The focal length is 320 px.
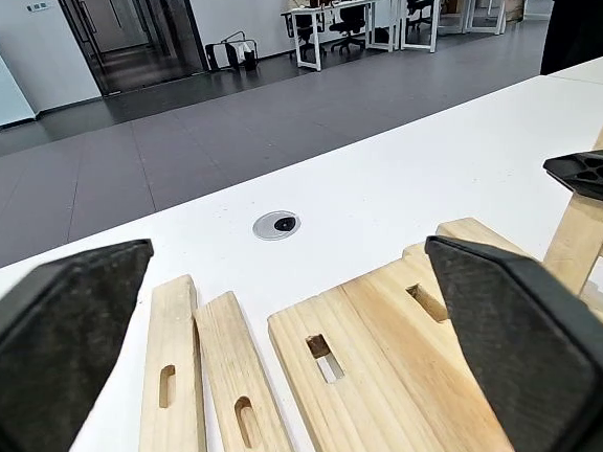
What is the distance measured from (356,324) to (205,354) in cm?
11.7

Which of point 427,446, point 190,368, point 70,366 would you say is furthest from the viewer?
point 190,368

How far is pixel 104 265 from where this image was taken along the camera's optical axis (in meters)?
0.08

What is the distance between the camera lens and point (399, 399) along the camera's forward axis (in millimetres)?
187

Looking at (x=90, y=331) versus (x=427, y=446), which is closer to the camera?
(x=90, y=331)

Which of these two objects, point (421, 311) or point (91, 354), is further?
point (421, 311)

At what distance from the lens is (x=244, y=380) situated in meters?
0.22

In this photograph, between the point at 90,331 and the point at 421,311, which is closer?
the point at 90,331

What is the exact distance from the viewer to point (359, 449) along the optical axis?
0.17m

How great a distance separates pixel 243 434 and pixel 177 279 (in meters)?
0.17

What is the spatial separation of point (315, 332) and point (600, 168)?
217 millimetres

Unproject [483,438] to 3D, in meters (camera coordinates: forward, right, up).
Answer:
(0.163, 0.098, -0.114)

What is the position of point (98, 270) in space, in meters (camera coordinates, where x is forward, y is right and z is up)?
(0.074, -0.046, -0.010)

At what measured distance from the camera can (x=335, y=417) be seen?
184 millimetres

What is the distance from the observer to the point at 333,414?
0.607 ft

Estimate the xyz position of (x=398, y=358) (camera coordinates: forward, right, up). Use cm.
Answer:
(20.8, 6.5, -8.9)

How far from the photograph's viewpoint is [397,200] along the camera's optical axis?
415mm

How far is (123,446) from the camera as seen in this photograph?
0.689ft

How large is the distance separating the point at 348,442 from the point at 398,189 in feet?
1.08

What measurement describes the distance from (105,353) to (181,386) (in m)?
0.17

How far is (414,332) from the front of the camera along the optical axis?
0.22 metres

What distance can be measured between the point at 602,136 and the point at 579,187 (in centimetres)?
4.2

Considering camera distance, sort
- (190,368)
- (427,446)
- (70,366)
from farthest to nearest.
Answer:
(190,368), (427,446), (70,366)
